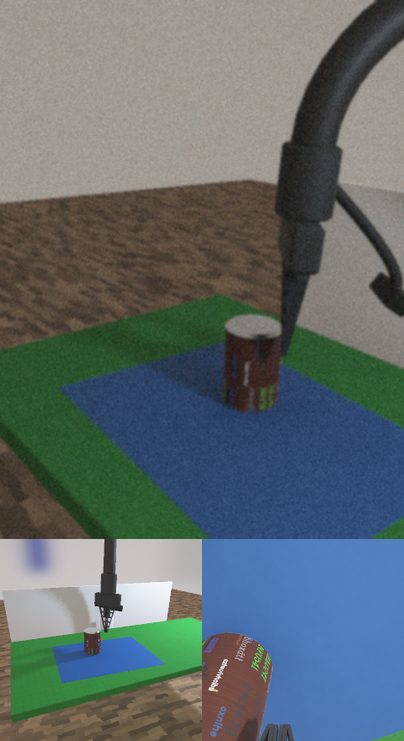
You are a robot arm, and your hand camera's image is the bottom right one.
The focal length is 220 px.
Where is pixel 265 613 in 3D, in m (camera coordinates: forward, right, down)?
(0.186, -0.032, -0.023)

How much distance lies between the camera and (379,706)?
0.249 meters

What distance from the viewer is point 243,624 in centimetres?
19.2

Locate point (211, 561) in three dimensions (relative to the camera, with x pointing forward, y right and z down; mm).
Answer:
(162, -70, -60)

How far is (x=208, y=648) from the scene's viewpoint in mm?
174

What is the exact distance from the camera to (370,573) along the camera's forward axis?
0.543 ft

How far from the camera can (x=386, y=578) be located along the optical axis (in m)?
0.167

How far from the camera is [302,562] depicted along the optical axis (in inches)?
6.36

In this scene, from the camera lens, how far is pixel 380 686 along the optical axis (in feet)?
0.760

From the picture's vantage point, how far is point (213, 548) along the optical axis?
157mm

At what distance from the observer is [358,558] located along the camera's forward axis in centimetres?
15.9

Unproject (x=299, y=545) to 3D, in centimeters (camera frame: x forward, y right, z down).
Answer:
(15.5, -0.3, -6.8)
